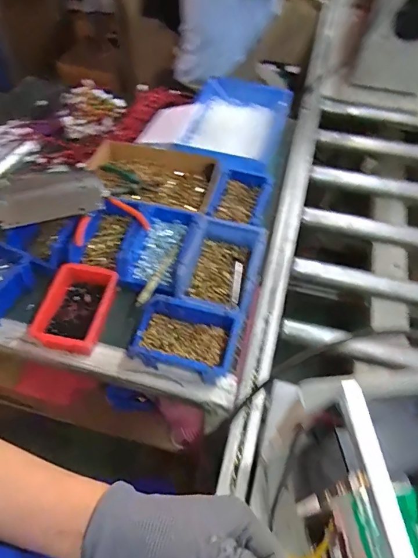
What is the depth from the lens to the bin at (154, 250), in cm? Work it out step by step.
Edge pixels: (171, 208), (139, 292)
True size across the view ≈ 16.2 cm
Size in the image = √((171 − 139)² + (292 − 208)²) = 90 px
Focal length ≈ 400 px
Distance from the camera = focal length × true size / size in the image = 400 × 16.2 / 90 = 72.0 cm
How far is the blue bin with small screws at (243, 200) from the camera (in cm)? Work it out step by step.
Edge pixels: (213, 192), (266, 207)
True size across the view ≈ 11.1 cm
Size in the image = √((266 − 213)² + (207 − 192)²) = 55 px
Distance from the camera = focal length × true size / size in the image = 400 × 11.1 / 55 = 80.7 cm
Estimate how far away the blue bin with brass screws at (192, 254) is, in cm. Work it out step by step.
Edge pixels: (227, 221), (206, 306)
True size across the view ≈ 15.2 cm
Size in the image = √((227 − 206)² + (306 − 221)²) = 88 px
Distance from the camera = focal length × true size / size in the image = 400 × 15.2 / 88 = 69.1 cm
